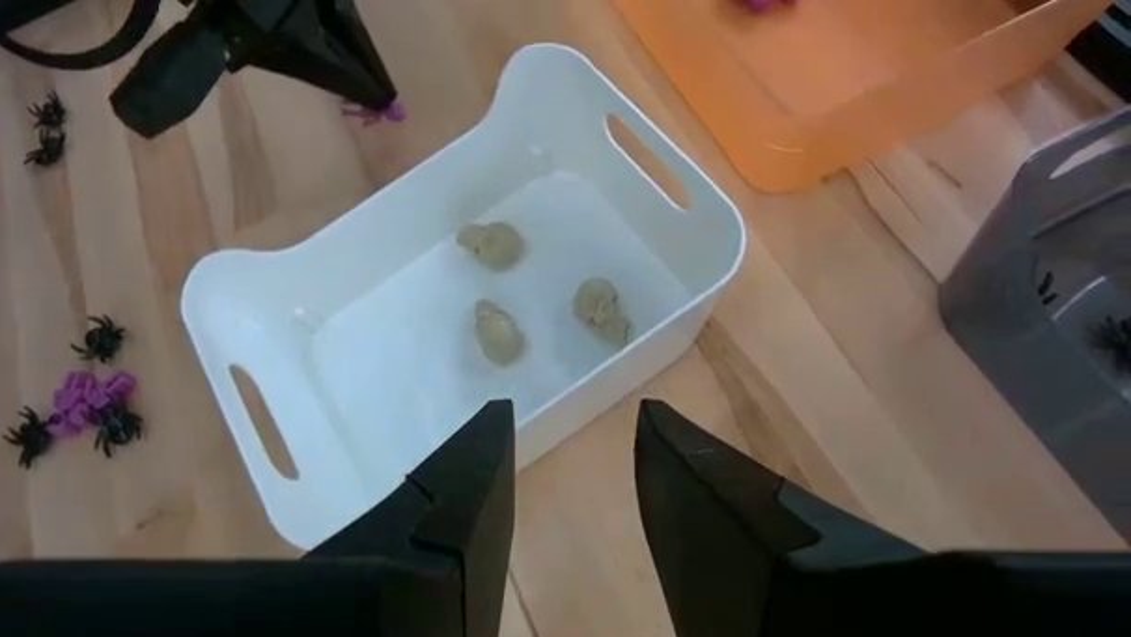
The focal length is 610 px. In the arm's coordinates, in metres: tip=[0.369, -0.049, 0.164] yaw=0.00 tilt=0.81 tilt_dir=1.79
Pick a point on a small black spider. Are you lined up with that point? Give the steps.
Small black spider: pixel (105, 337)
Where the gripper would land if lowered vertically: (642, 533)
Gap right in the picture ≈ -0.290 m
Gap up in the picture ≈ 0.108 m
Picture right, in the arm's axes = (cos(yaw), sin(yaw)) = (cos(0.00), sin(0.00)) = (1.000, 0.000)
Picture up, in the arm's axes = (-sin(yaw), cos(yaw)) = (0.000, 1.000)
Move = gap right × picture right + gap up × picture up = -0.290 × (1.000, 0.000) + 0.108 × (0.000, 1.000) = (-0.290, 0.108) m
New position = tip + move = (0.369, -0.049) + (-0.290, 0.108) = (0.079, 0.059) m
Length of the move = √((-0.290)² + 0.108²) = 0.309 m
Lined up (within 0.02 m)? 0.309 ≥ 0.02, so no
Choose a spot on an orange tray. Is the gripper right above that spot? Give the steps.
Orange tray: pixel (814, 81)
Where the gripper would land if lowered vertically: (642, 533)
Gap right in the picture ≈ 0.107 m
Gap up in the picture ≈ 0.226 m
Picture right, in the arm's axes = (cos(yaw), sin(yaw)) = (cos(0.00), sin(0.00)) = (1.000, 0.000)
Picture up, in the arm's axes = (-sin(yaw), cos(yaw)) = (0.000, 1.000)
Move = gap right × picture right + gap up × picture up = 0.107 × (1.000, 0.000) + 0.226 × (0.000, 1.000) = (0.107, 0.226) m
New position = tip + move = (0.369, -0.049) + (0.107, 0.226) = (0.476, 0.177) m
Length of the move = √(0.107² + 0.226²) = 0.250 m
Lined up (within 0.02 m)? 0.250 ≥ 0.02, so no
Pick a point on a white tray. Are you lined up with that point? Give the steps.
White tray: pixel (336, 314)
Where the gripper would land if lowered vertically: (642, 533)
Gap right in the picture ≈ -0.148 m
Gap up in the picture ≈ 0.110 m
Picture right, in the arm's axes = (cos(yaw), sin(yaw)) = (cos(0.00), sin(0.00)) = (1.000, 0.000)
Picture up, in the arm's axes = (-sin(yaw), cos(yaw)) = (0.000, 1.000)
Move = gap right × picture right + gap up × picture up = -0.148 × (1.000, 0.000) + 0.110 × (0.000, 1.000) = (-0.148, 0.110) m
New position = tip + move = (0.369, -0.049) + (-0.148, 0.110) = (0.221, 0.061) m
Length of the move = √((-0.148)² + 0.110²) = 0.184 m
Lined up (within 0.02 m)? 0.184 ≥ 0.02, so no
